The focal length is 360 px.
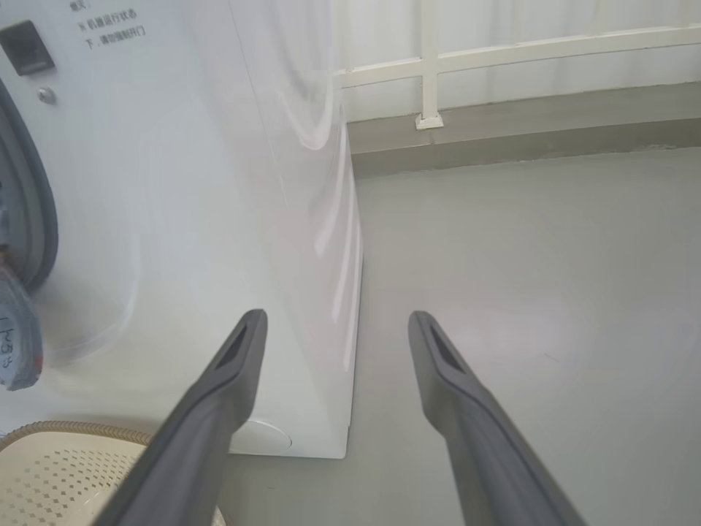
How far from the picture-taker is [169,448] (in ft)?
0.189

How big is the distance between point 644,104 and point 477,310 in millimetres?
825

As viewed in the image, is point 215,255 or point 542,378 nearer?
point 215,255

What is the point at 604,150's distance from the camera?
94.5 centimetres

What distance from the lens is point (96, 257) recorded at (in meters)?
0.254

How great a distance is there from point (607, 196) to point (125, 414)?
0.963m

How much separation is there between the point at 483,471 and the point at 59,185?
27.7 cm

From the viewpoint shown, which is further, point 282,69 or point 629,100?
point 629,100

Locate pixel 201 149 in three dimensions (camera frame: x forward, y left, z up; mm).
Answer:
(179, 75, 57)

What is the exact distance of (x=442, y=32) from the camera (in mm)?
1017

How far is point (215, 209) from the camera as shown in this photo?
20.0 cm

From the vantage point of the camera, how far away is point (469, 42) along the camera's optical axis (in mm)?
1027

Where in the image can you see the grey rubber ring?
(32,212)

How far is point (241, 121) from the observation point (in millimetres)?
191

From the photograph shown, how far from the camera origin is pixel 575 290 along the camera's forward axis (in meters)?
0.610

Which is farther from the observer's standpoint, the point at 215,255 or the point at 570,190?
the point at 570,190

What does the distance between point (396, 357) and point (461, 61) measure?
0.829 metres

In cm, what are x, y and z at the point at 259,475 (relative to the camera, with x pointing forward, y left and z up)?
(43.0, 11.7, -27.2)
